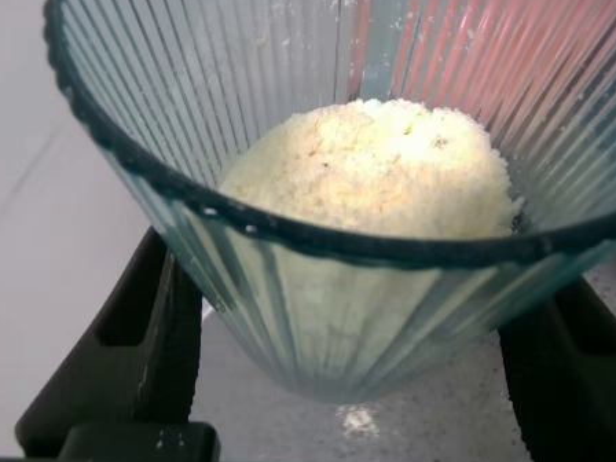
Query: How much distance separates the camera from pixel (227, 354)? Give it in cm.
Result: The camera is 44 cm from pixel (227, 354).
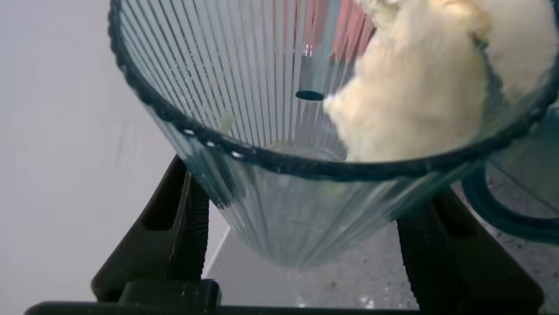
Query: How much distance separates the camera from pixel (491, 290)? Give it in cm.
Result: The camera is 7 cm from pixel (491, 290).
